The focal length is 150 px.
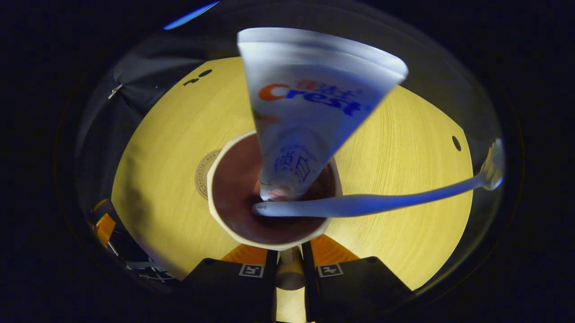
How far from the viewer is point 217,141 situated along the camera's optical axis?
22.0cm

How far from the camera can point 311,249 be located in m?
0.087

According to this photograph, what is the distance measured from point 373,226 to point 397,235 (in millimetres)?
56

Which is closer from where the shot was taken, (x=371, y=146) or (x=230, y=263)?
(x=230, y=263)

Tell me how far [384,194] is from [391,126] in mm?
142

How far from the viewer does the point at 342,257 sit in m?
0.073

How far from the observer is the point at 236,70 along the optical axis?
296mm

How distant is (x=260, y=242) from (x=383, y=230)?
18.6cm

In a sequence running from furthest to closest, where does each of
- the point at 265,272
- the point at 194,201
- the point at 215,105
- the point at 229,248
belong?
the point at 215,105
the point at 194,201
the point at 229,248
the point at 265,272

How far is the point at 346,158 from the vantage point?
0.195 meters

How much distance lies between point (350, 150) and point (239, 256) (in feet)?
0.653

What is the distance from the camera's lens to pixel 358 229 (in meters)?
0.162

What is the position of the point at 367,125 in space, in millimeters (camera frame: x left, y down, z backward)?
(-135, -77, -212)

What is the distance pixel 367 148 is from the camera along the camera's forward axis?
19.8 cm

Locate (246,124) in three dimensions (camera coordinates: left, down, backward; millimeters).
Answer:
(68, -77, -226)

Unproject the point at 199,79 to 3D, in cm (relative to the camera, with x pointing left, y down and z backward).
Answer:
(27.3, -30.3, -30.9)

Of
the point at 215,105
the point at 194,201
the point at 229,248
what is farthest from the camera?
the point at 215,105

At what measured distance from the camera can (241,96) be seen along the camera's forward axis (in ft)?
0.830

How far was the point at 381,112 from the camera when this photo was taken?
0.220m

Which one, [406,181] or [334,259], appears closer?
[334,259]

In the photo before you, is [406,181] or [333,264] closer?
[333,264]

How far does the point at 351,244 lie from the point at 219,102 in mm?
370

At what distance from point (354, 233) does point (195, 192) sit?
9.66 inches
